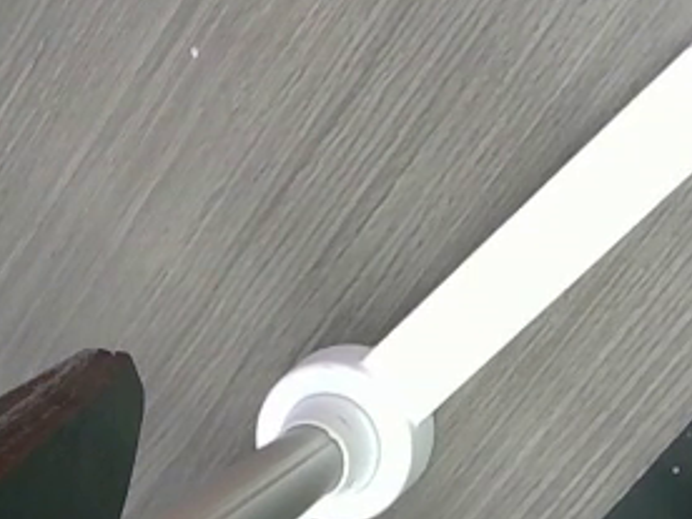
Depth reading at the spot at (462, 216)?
339 mm
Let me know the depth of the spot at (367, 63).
342 mm
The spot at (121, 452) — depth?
145 mm
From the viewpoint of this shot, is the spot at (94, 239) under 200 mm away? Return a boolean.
false
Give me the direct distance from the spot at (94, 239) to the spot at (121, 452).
249 mm
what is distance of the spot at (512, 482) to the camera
346 mm
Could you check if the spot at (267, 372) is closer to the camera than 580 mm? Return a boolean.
true
